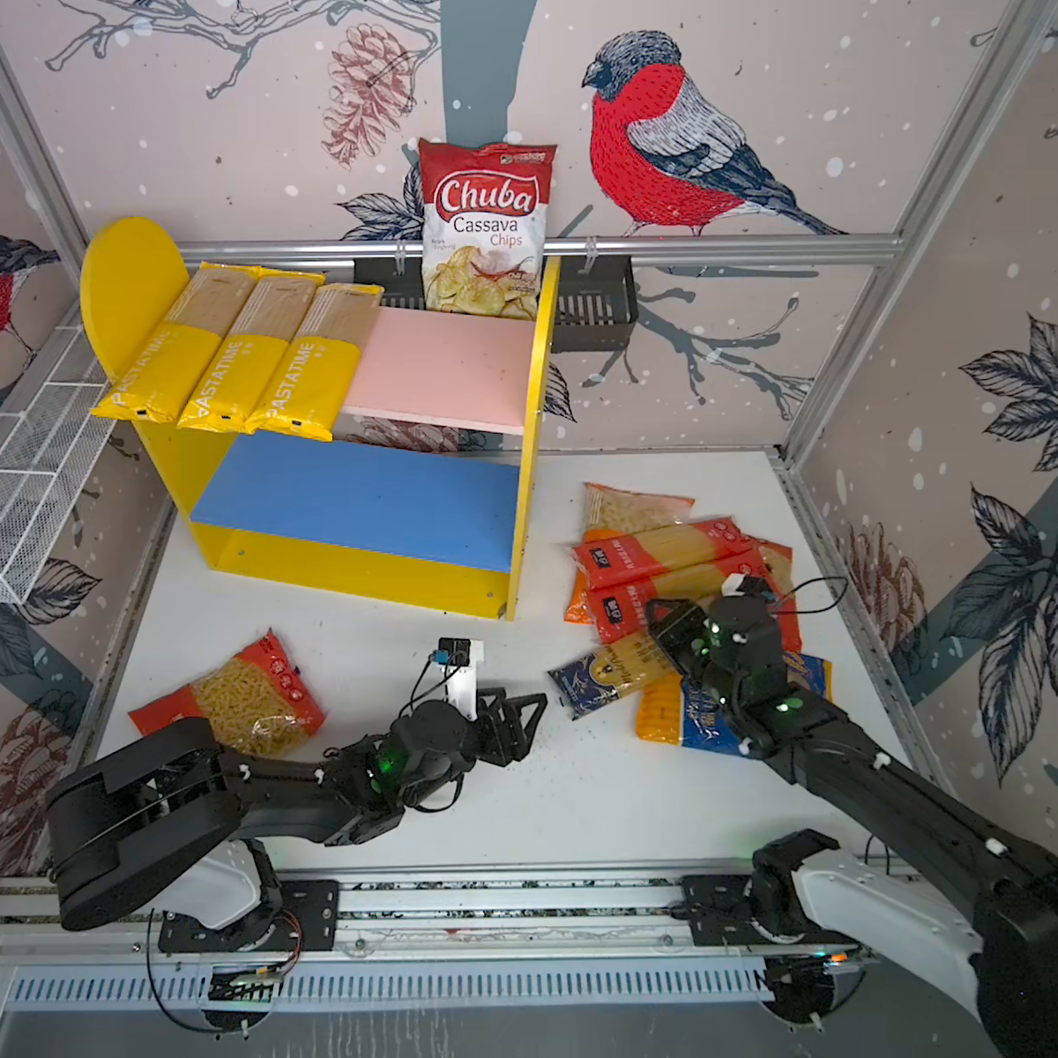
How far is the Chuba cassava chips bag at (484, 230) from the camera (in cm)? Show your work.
Edge pixels: (421, 227), (546, 232)
True span ≈ 17.0 cm
Span in the image = √((546 - 421)² + (232 - 227)²) = 125 px
Focal length ≈ 640 px
Distance from the camera = focal length × true span / span in the image = 640 × 17.0 / 125 = 87.0 cm
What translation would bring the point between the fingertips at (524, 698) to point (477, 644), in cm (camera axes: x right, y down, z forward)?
-6.1, -8.1, -6.0
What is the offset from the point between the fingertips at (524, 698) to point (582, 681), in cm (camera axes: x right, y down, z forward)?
9.1, 0.3, 9.0
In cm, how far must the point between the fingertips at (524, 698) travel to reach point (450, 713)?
18.6
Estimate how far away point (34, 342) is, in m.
0.875
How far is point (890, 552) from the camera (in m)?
1.006
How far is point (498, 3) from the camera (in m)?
0.759
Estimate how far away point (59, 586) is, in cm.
91.6
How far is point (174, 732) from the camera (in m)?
0.481
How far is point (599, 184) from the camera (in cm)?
91.1
